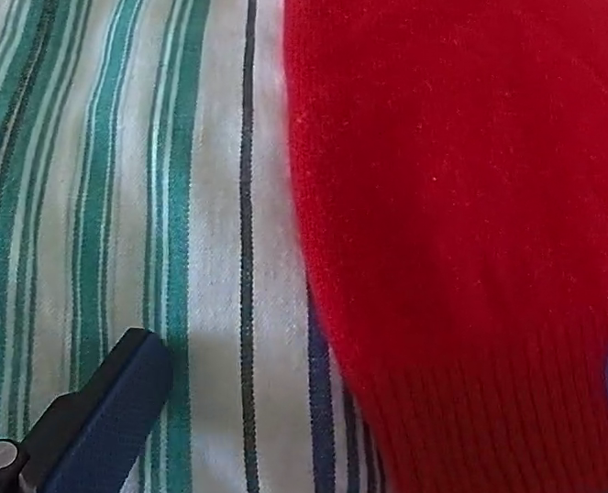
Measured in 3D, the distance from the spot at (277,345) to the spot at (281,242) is 1 in.
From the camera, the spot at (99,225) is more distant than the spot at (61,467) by 2 in.
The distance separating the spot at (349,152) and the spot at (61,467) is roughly 4 in.
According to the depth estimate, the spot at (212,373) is 5 in from the camera.
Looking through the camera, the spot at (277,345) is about 5 in away.
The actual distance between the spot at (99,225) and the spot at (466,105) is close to 4 in.
